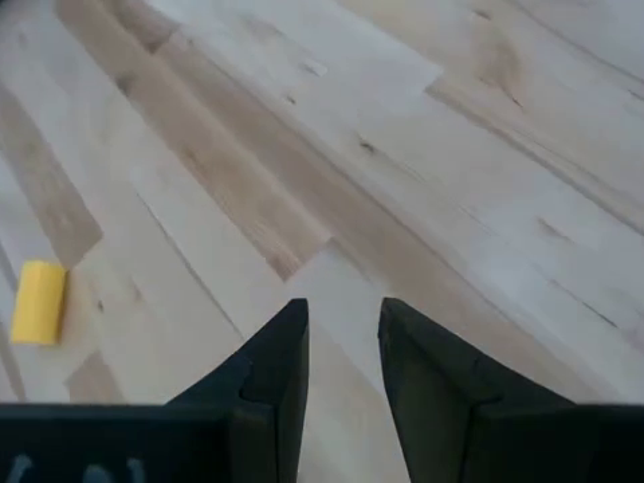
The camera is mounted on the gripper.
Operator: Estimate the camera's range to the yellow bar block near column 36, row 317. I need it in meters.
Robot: about 0.326 m
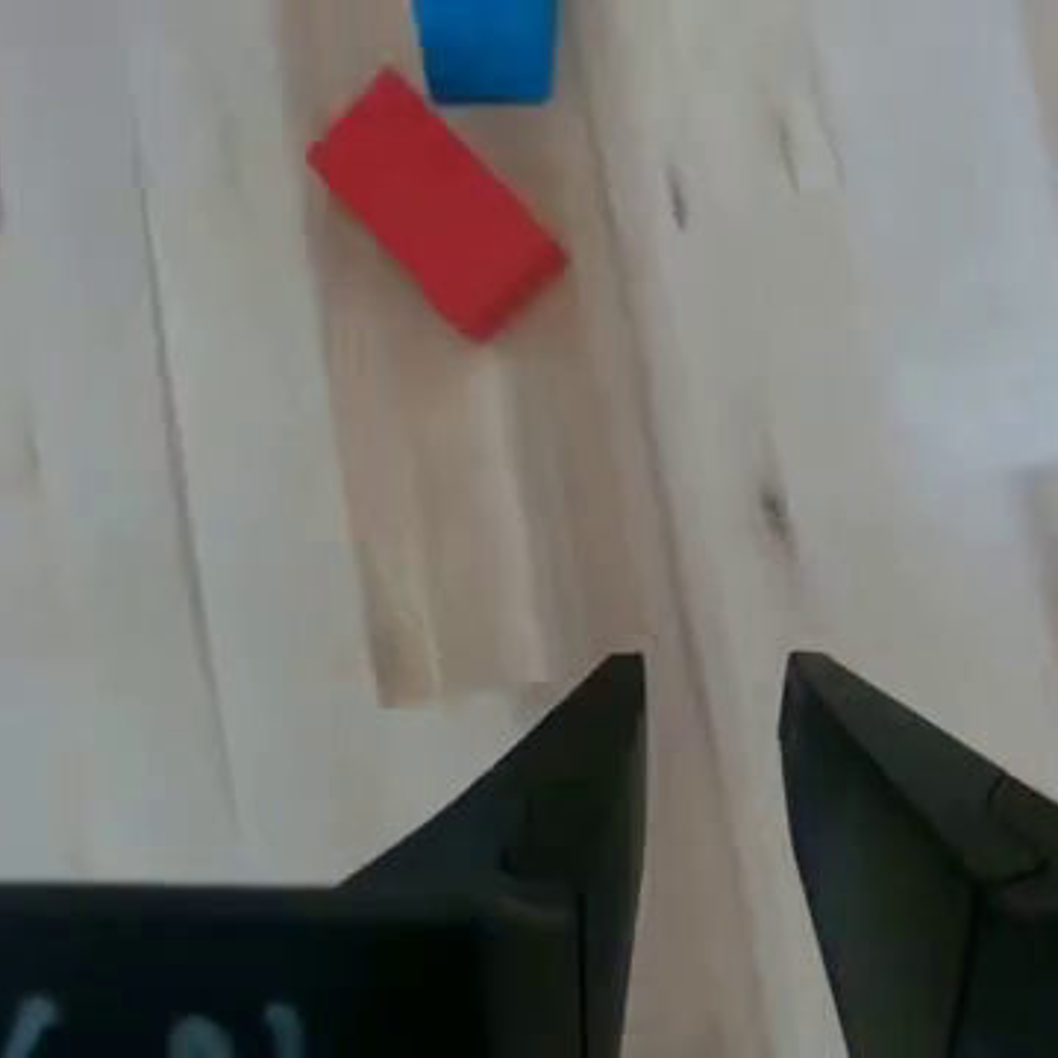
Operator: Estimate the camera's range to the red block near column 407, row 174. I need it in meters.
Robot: about 0.220 m
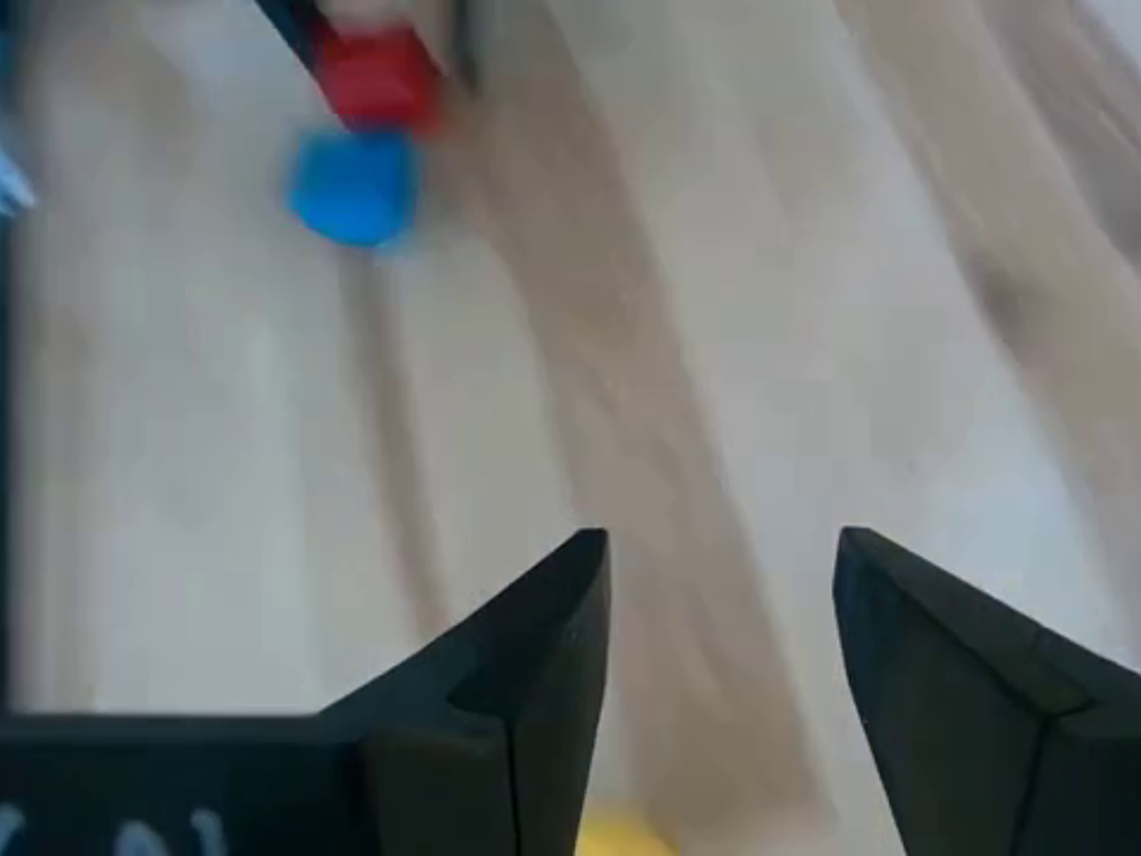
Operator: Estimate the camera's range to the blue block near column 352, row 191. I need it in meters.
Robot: about 0.256 m
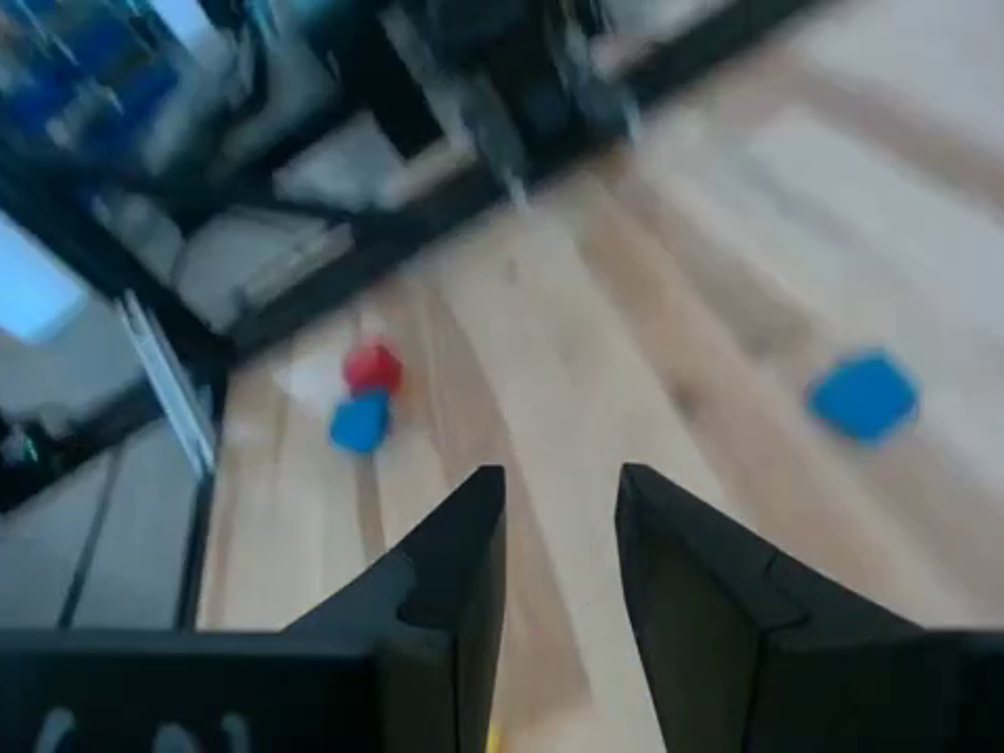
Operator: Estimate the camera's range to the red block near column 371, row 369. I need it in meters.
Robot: about 0.468 m
